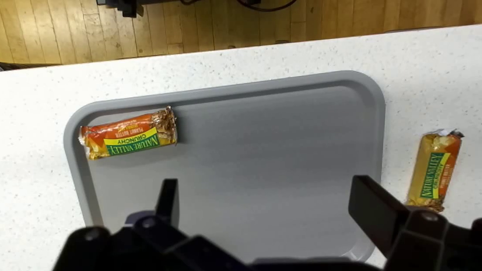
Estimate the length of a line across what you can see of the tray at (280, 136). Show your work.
True span ≈ 41.5 cm
Edge pixels: (70, 169), (380, 165)
Span in the image = √((380 − 70)² + (169 − 165)²) = 310 px
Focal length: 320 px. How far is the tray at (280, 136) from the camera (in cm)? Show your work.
Distance from the camera = focal length × true span ÷ span in the image = 320 × 41.5 ÷ 310 = 42.8 cm
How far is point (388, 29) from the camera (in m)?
1.252
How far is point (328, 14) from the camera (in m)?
1.226
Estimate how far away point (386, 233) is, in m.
0.128
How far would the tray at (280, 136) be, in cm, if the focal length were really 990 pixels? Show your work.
Distance from the camera = focal length × true span ÷ span in the image = 990 × 41.5 ÷ 310 = 132.5 cm
